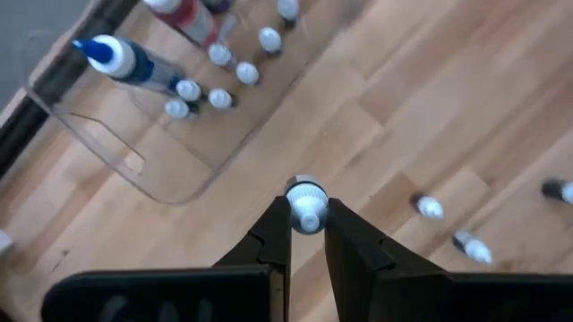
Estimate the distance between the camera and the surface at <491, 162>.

11.5 in.

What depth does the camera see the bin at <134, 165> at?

12.6 in.

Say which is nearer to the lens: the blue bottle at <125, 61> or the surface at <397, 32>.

The blue bottle at <125, 61>.

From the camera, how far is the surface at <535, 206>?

11.5 in.

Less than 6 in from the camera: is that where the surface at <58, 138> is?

No.

